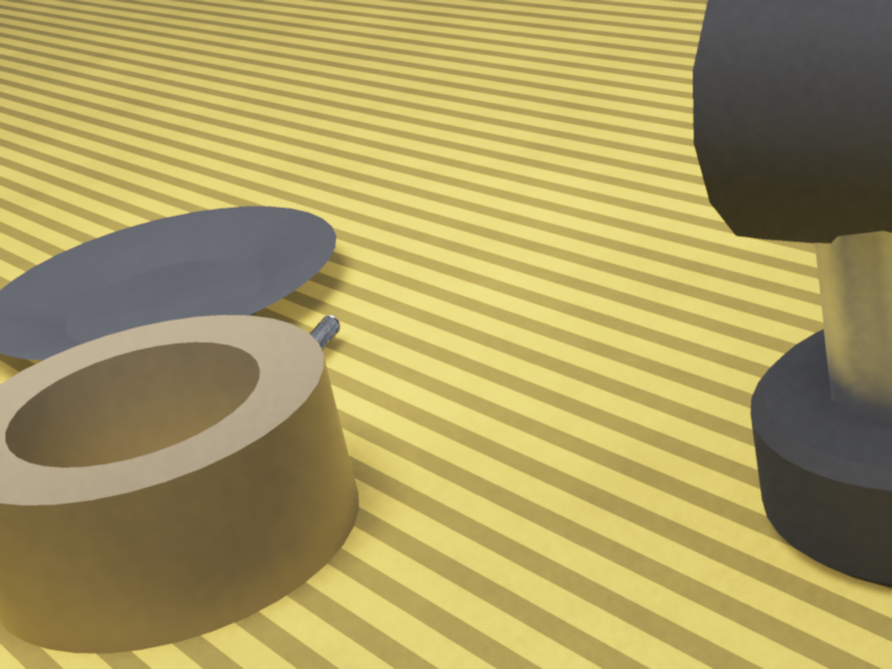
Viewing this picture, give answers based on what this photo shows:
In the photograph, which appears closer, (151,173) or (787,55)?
(787,55)

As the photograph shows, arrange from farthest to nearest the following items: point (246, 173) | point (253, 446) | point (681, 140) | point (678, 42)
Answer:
1. point (678, 42)
2. point (246, 173)
3. point (681, 140)
4. point (253, 446)

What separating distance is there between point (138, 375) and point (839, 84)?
0.248 meters

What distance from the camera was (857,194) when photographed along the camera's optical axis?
367 mm

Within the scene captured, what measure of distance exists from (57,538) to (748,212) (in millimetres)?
199

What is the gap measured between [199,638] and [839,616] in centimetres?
17.0

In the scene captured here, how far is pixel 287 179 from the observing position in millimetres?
794

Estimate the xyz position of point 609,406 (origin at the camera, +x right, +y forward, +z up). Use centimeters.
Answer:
(5.2, 51.3, -2.3)

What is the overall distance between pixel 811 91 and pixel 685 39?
533 mm

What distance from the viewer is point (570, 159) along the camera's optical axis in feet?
2.423

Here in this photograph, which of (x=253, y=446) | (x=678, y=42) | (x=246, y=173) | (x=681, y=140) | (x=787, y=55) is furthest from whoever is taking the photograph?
(x=678, y=42)

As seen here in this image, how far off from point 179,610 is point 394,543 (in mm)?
66

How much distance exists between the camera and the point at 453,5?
1067 millimetres

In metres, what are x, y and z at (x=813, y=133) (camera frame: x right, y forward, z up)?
(0.083, 0.365, 0.046)

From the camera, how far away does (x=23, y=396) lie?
49.0cm

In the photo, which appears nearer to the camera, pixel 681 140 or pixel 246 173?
pixel 681 140

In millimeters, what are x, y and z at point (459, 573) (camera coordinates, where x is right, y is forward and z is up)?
(4, 442, -66)

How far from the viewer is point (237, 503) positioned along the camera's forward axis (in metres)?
0.432

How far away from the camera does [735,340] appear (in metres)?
0.539

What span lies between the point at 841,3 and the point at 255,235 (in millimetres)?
378

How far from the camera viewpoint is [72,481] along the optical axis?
43.1 cm

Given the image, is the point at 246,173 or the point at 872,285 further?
the point at 246,173

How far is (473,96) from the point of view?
864 mm
